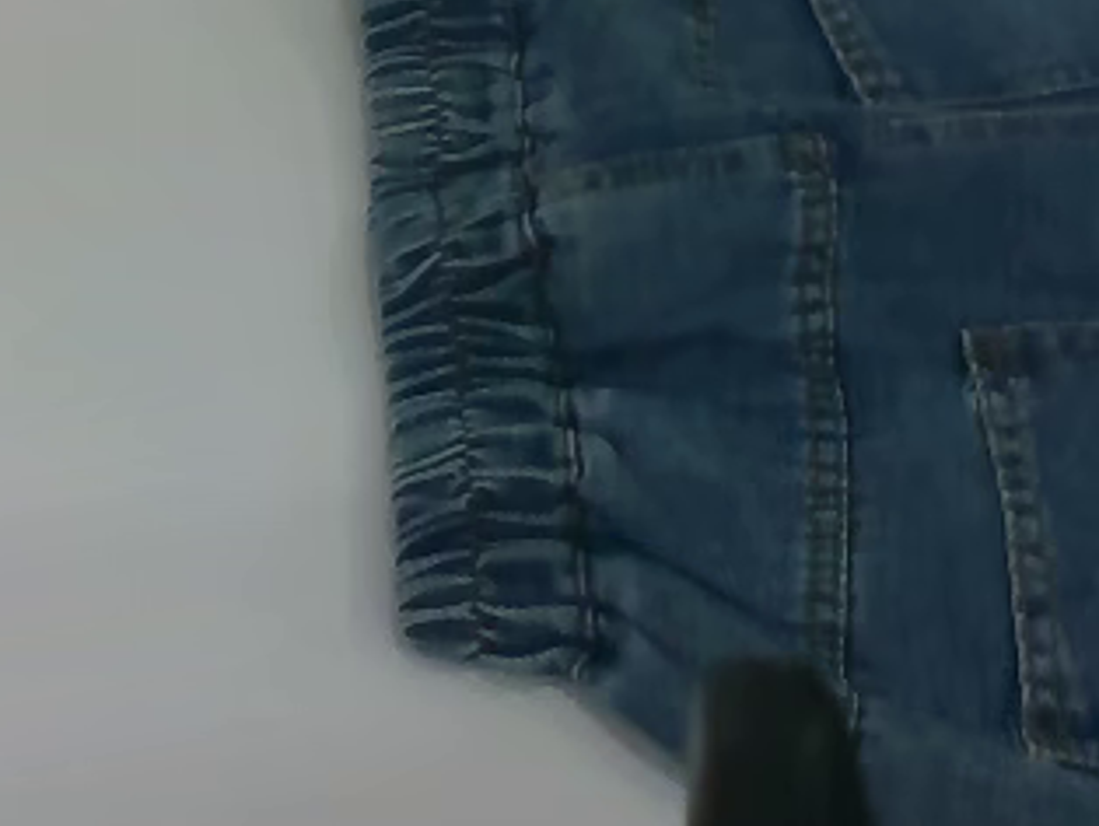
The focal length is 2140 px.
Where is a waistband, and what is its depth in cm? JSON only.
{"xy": [463, 278], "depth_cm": 52.0}
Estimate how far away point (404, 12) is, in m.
0.57
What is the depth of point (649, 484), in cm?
49.0
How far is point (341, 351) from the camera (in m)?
0.53
